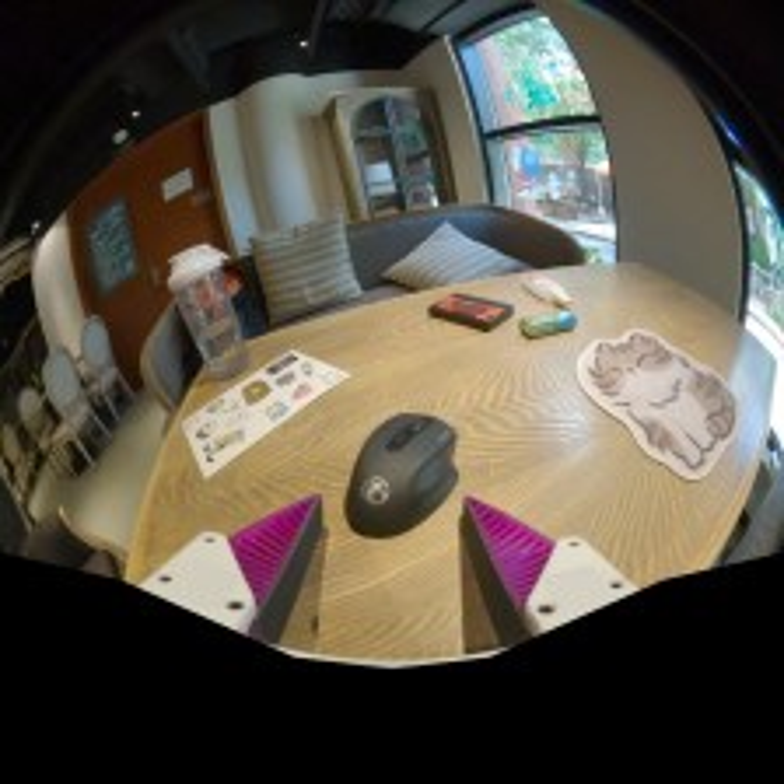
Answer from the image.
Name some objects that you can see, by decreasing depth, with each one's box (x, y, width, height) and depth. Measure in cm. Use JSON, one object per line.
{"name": "wooden glass cabinet", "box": [326, 88, 129, 132], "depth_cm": 175.8}
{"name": "striped cushion", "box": [382, 220, 146, 70], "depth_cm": 122.6}
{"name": "striped cushion", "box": [252, 210, 112, 116], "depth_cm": 121.0}
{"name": "dark leather sofa", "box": [140, 203, 444, 210], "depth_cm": 98.6}
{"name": "small white tube", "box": [522, 273, 48, 35], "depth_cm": 49.5}
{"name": "black and red cassette", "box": [430, 294, 84, 38], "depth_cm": 44.1}
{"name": "green cylindrical battery", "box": [518, 312, 60, 28], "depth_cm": 38.3}
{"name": "clear plastic tumbler", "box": [168, 245, 80, 133], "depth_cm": 34.9}
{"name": "white sticker sheet", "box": [182, 350, 168, 130], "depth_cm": 34.6}
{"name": "black computer mouse", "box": [346, 413, 112, 126], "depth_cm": 21.3}

